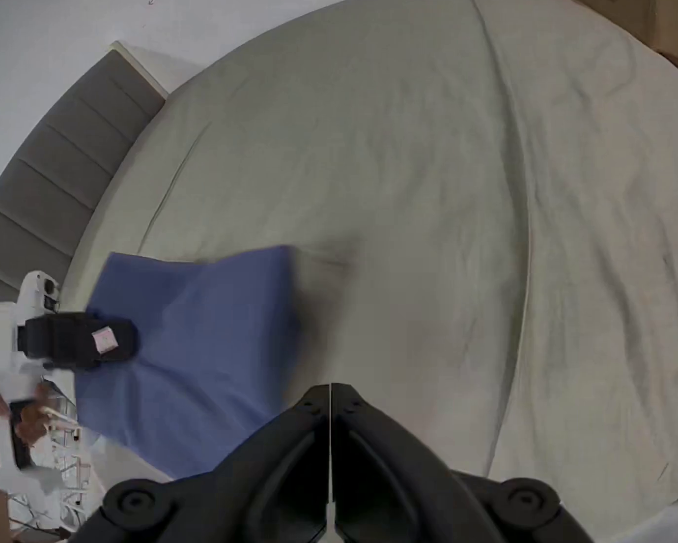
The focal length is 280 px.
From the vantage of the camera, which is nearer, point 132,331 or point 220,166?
point 132,331

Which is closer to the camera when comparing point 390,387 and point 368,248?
point 390,387

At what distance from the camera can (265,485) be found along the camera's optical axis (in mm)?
51

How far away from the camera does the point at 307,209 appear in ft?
0.826

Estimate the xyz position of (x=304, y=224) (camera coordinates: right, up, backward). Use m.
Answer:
(-0.030, 0.042, -0.246)

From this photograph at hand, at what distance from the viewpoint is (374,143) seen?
0.844 feet

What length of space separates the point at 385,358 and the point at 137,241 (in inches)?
16.79

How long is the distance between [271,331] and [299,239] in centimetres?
8.8

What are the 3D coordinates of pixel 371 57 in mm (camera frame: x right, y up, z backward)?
(52, 325, -345)

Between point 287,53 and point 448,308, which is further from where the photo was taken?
point 287,53

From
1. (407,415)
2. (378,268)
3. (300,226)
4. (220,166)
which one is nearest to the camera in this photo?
(407,415)

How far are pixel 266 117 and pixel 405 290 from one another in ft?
1.120

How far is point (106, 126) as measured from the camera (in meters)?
0.658

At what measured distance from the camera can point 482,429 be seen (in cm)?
13.1

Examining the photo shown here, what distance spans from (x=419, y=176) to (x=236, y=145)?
283 millimetres

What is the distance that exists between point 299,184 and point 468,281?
185 millimetres

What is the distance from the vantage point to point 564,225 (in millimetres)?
158

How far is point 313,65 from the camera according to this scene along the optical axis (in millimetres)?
401

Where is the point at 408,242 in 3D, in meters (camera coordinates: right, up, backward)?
(0.051, 0.021, -0.201)

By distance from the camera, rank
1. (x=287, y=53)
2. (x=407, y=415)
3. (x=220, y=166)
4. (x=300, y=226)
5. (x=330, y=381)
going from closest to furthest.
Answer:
(x=407, y=415)
(x=330, y=381)
(x=300, y=226)
(x=220, y=166)
(x=287, y=53)

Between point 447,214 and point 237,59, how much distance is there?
846 mm

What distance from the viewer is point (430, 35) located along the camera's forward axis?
0.326 metres

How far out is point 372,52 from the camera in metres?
0.352
